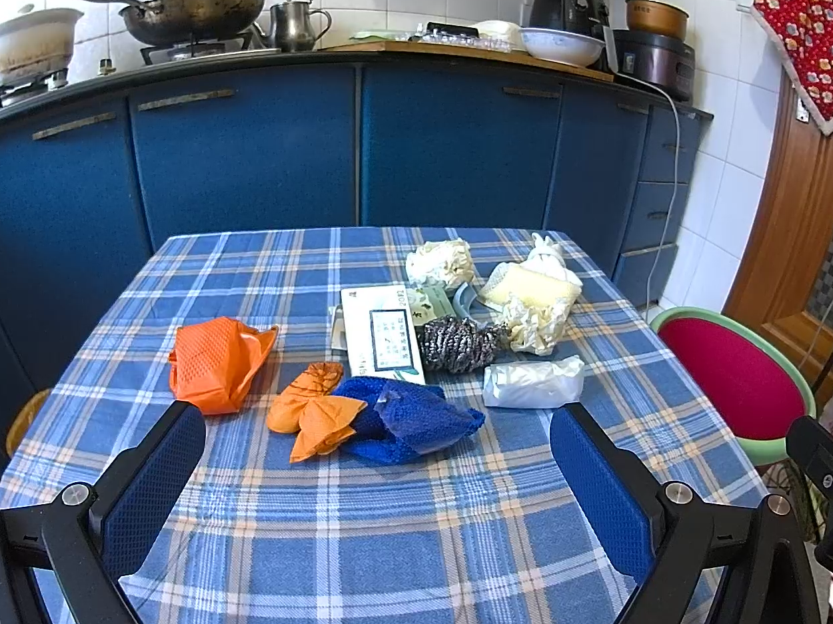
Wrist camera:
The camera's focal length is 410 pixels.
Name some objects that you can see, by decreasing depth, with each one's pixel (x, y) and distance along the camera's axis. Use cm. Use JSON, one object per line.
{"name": "crumpled white plastic bag", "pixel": [546, 257], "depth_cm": 40.7}
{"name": "crumpled white plastic bag", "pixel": [447, 264], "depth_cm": 37.3}
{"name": "yellow sponge", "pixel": [534, 289], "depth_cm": 37.1}
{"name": "crumpled white plastic bag", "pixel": [536, 330], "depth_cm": 30.0}
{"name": "white box", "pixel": [380, 336], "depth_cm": 29.2}
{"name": "orange cloth", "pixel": [214, 363], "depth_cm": 26.8}
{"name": "crumpled white plastic bag", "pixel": [526, 385], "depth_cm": 26.4}
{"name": "orange cloth", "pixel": [319, 379], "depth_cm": 26.0}
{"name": "orange bag", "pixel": [321, 420], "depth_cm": 23.3}
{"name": "orange cloth", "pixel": [325, 421], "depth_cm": 23.2}
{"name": "blue mesh bag", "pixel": [400, 422], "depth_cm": 22.6}

